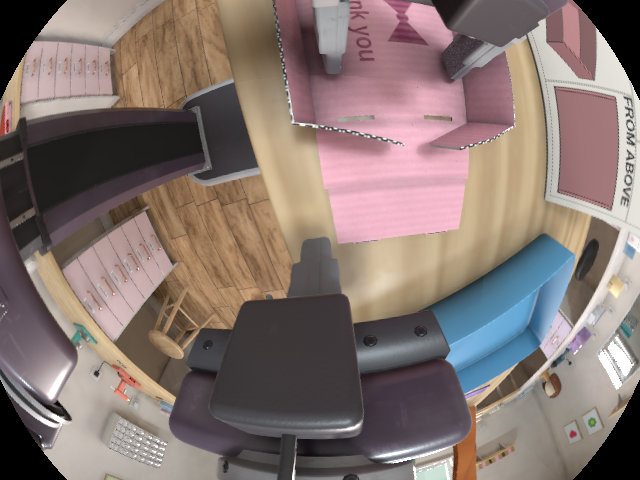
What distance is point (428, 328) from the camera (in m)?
0.061

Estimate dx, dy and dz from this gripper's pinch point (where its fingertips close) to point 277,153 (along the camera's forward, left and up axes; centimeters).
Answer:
(0.7, 3.5, 8.3)

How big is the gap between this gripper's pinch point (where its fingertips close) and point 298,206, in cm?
5.3

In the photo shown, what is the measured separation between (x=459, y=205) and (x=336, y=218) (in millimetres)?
128

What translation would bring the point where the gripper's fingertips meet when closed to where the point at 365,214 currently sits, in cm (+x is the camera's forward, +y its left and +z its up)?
(2.9, -4.2, 3.3)

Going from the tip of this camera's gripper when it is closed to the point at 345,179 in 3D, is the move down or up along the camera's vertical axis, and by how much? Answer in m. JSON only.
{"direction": "up", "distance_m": 0.062}

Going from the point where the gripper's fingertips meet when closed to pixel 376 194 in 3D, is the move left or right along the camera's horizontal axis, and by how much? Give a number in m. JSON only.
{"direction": "right", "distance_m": 0.051}

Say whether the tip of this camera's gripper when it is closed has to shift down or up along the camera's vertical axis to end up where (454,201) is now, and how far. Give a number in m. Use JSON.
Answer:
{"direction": "up", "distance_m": 0.049}

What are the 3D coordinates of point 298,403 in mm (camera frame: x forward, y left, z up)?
(30, 4, -30)

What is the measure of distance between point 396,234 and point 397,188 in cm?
4.6

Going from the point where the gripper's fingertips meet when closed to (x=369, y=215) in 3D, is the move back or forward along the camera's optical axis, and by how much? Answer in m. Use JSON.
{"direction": "forward", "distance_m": 0.029}

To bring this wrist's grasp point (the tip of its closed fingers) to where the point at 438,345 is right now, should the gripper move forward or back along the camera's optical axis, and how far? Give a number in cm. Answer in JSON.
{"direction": "back", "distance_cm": 10.4}

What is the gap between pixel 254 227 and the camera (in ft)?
3.606

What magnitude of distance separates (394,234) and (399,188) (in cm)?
4.6

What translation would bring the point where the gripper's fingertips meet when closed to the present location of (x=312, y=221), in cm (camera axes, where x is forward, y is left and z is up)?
(3.6, 0.6, 2.7)

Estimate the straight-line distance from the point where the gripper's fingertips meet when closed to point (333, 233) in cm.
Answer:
4.7

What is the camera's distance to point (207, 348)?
65 millimetres

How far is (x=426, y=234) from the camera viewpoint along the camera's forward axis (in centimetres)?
19.8

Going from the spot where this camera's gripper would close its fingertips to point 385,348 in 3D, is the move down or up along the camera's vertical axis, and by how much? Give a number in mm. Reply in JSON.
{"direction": "down", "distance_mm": 24}

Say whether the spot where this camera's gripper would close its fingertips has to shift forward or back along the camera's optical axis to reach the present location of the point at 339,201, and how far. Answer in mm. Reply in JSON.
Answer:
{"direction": "forward", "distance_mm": 24}
